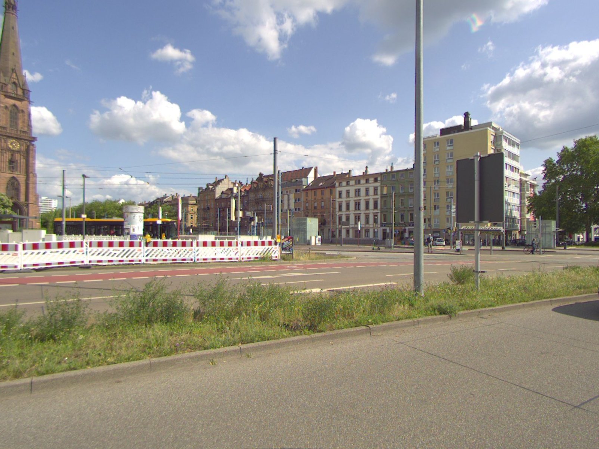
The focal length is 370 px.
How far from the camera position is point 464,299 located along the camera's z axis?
6863 millimetres

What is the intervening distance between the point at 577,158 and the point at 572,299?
3128 inches

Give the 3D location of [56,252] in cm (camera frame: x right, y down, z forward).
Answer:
(-1374, 151, 2045)

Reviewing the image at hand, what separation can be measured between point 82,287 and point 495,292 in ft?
32.5

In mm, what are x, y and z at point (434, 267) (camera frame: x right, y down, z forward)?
(5766, 1778, 15920)

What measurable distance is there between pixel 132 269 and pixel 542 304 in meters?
12.3

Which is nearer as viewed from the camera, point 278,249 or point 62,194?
point 278,249

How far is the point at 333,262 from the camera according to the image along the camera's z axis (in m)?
17.6

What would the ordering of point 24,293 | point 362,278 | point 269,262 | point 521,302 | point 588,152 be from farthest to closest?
1. point 588,152
2. point 269,262
3. point 362,278
4. point 24,293
5. point 521,302

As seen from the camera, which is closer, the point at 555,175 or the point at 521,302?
the point at 521,302

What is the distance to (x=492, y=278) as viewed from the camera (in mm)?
10966

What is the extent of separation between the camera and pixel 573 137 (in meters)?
73.6

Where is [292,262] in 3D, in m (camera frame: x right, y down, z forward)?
(-0.33, 1.67, 16.71)

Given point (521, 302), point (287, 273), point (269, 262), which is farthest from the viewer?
point (269, 262)

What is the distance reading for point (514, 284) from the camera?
9.25 meters

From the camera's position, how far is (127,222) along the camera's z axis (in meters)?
20.3

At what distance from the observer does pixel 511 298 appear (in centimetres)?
747

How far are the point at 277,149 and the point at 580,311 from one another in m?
18.1

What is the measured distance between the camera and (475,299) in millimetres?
6964

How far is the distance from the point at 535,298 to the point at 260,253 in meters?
12.5

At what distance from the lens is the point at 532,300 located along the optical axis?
7643 mm

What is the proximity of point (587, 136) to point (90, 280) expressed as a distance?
87009 millimetres

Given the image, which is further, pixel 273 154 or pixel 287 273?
pixel 273 154
